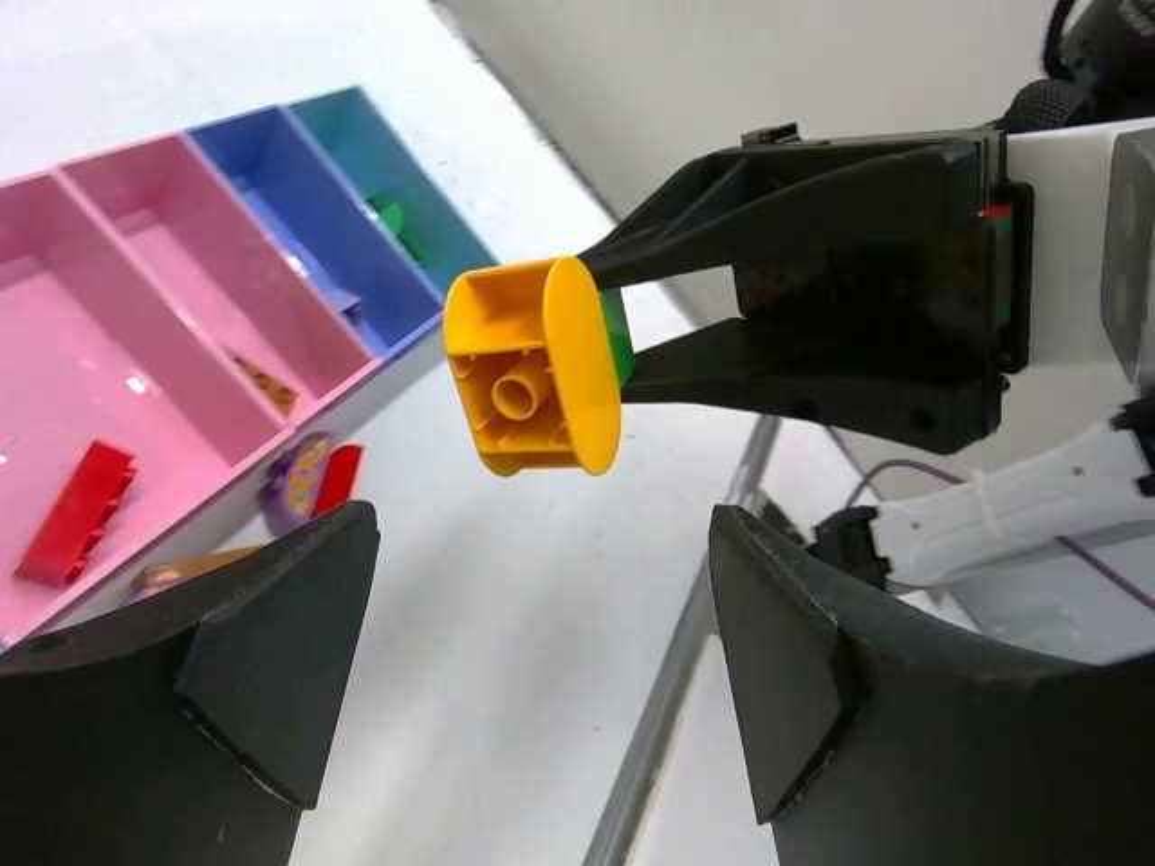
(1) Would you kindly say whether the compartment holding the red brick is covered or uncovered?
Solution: Uncovered
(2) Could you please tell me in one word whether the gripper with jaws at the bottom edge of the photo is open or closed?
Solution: Open
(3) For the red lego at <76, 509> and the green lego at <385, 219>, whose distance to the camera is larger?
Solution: The green lego
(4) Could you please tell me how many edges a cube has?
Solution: A cube has 12 edges.
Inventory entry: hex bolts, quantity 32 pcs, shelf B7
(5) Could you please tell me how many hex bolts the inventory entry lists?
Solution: The inventory entry lists 32 pcs of hex bolts.
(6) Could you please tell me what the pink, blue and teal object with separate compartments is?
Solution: A divided sorting tray
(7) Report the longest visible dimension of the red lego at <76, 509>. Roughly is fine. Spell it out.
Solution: Seven centimetres
